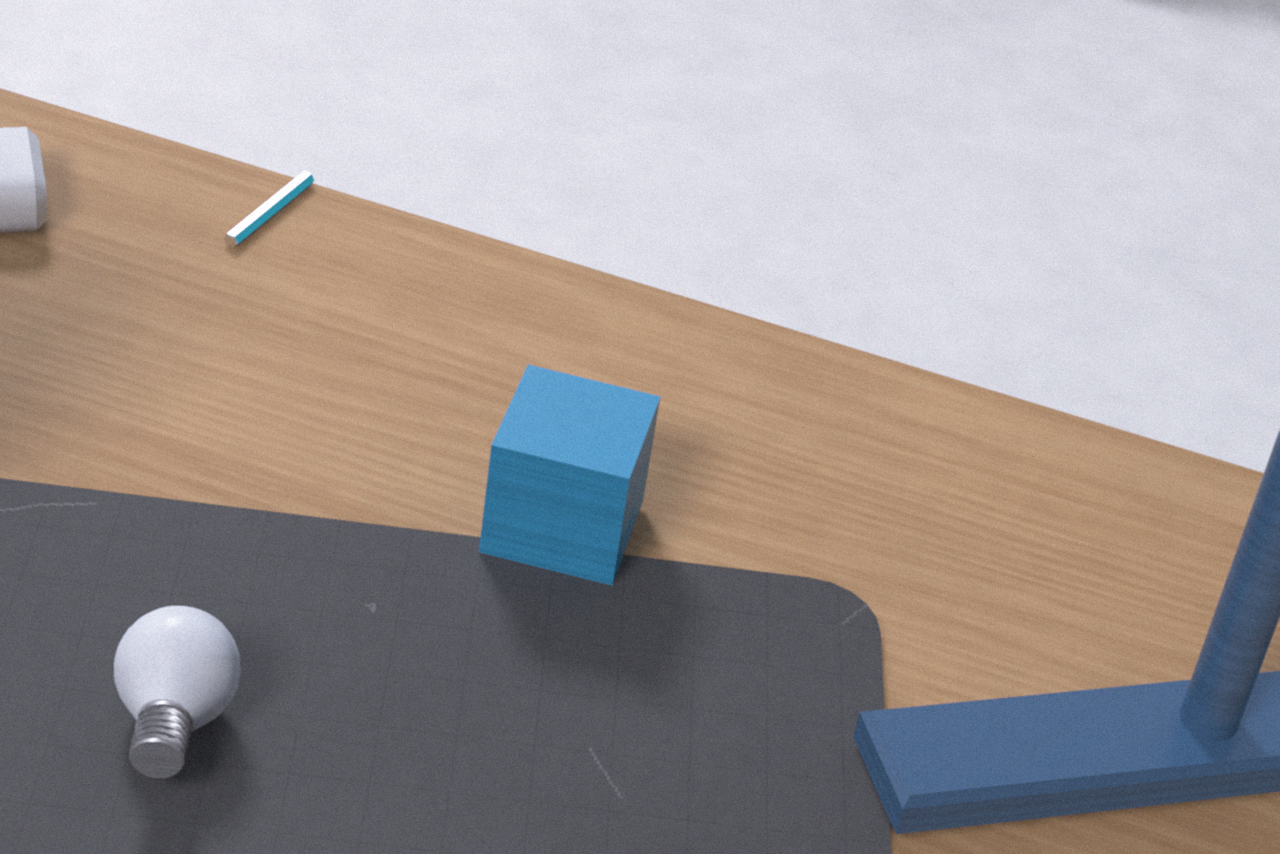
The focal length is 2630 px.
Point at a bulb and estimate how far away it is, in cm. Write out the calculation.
Pixel: (173, 682)
Endpoints: (117, 651), (211, 720)
Size in the image = sqrt((211 - 117)^2 + (720 - 651)^2) = 117 px
Physical size ≈ 2.5 cm
Distance = focal length * physical size / size in the image = 2630 * 2.5 / 117 = 56.2 cm
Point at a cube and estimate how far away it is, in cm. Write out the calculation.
Pixel: (568, 474)
Endpoints: (544, 567), (589, 379)
Size in the image = sqrt((589 - 544)^2 + (567 - 379)^2) = 193 px
Physical size ≈ 4.7 cm
Distance = focal length * physical size / size in the image = 2630 * 4.7 / 193 = 64.0 cm
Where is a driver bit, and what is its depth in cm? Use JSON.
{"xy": [268, 209], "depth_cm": 73.2}
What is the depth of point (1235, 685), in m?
0.586
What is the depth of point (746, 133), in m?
2.018
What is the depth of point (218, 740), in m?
0.574
